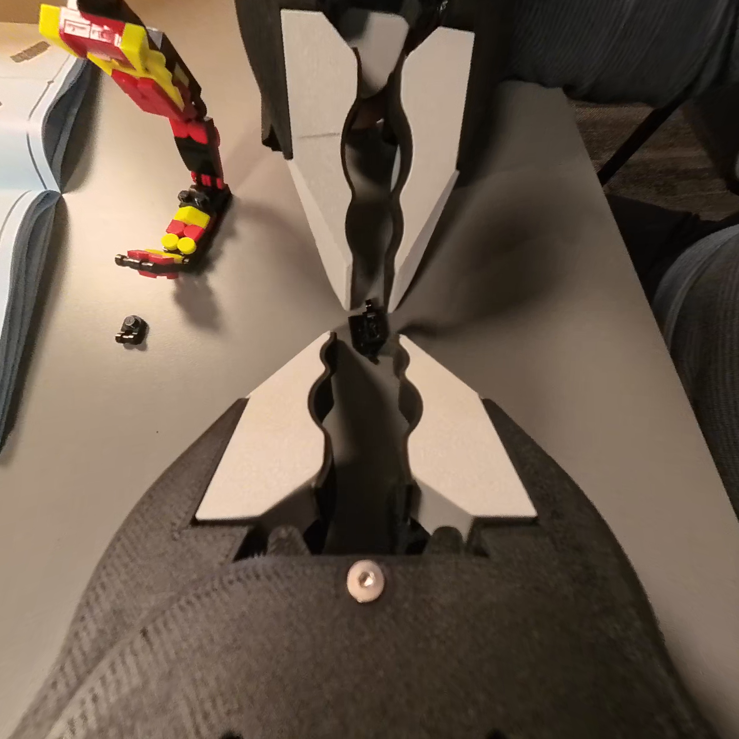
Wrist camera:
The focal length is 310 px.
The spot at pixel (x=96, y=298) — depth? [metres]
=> 0.150 metres
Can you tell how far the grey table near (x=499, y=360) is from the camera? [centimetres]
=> 15.9 centimetres
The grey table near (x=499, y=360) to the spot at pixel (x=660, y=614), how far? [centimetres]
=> 12.5 centimetres
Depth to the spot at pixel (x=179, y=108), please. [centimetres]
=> 12.3 centimetres
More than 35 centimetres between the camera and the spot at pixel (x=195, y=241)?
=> No
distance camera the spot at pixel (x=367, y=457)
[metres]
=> 0.140 metres
